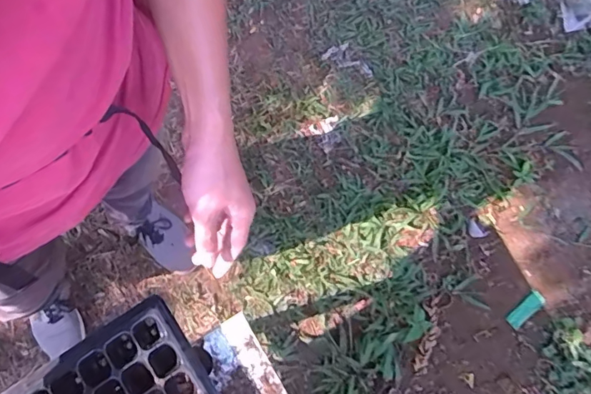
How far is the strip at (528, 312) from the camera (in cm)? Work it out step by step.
Edge pixels: (510, 325), (541, 295)
Real span ≈ 9.9 cm
Apparent span = sqrt((541 - 510)^2 + (325 - 295)^2) = 43 px
Focal length ≈ 490 px
Depth = focal length * real span / apparent span = 490 * 9.9 / 43 = 112.8 cm
